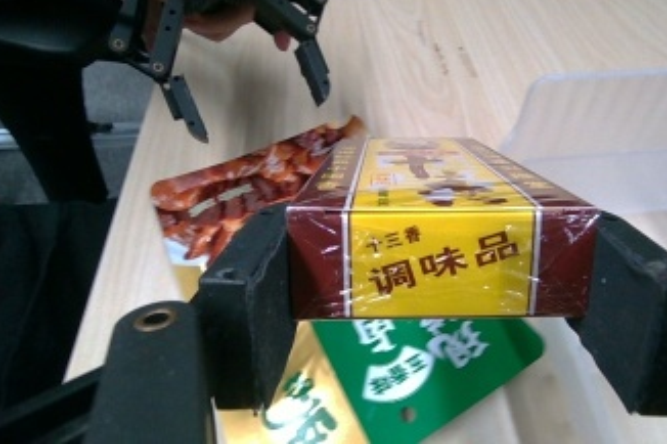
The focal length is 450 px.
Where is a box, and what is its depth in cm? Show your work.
Location: (438, 234)
Endpoints: (289, 228), (594, 226)
Size in the image = sqrt((594 - 289)**2 + (228 - 226)**2) = 305 px
Real size ~ 5.8 cm
Distance from the camera = focal length * real size / size in the image = 450 * 5.8 / 305 = 8.6 cm
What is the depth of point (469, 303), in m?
0.087
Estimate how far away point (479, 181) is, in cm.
11.0
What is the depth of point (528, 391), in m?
0.236
